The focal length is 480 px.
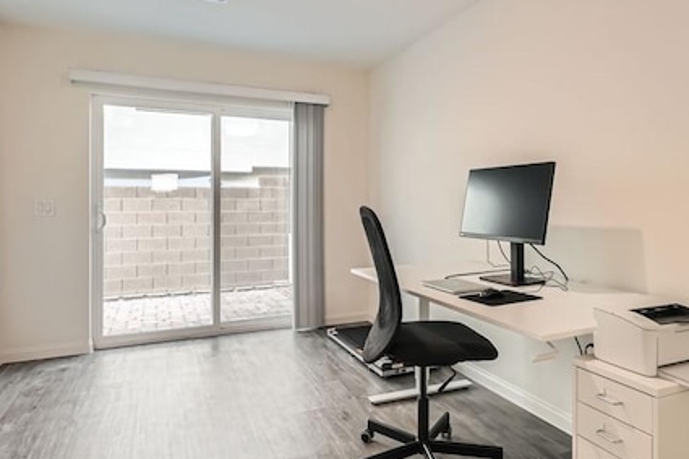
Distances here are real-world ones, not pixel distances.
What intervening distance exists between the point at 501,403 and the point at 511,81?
1825 mm

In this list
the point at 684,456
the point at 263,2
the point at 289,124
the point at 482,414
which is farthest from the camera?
the point at 289,124

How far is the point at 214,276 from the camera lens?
4230 mm

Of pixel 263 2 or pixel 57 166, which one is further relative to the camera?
pixel 57 166

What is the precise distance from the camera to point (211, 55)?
13.2 feet

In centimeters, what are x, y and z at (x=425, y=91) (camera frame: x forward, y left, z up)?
(350, -62, 104)

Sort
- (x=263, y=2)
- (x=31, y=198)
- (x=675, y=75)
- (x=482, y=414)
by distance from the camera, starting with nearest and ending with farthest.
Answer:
(x=675, y=75), (x=482, y=414), (x=263, y=2), (x=31, y=198)

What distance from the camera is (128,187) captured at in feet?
13.2

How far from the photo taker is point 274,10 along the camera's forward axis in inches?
123

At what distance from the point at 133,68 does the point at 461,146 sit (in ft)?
8.57

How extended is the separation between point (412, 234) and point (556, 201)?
1498mm

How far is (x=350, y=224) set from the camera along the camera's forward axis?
4.53 m

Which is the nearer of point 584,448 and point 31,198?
point 584,448

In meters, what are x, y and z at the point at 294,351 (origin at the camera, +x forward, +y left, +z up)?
(3.77, 0.36, -0.92)

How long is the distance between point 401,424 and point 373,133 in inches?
106

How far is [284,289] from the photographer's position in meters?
4.50

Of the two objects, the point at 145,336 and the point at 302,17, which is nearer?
the point at 302,17

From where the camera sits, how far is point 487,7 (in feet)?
9.03

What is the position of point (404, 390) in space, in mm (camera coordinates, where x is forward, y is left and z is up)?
(2896, -373, -955)

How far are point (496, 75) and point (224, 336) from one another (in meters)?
3.03

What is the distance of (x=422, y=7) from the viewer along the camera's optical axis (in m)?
2.98

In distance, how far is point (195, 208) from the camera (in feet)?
13.8

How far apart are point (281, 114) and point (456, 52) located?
1826 mm
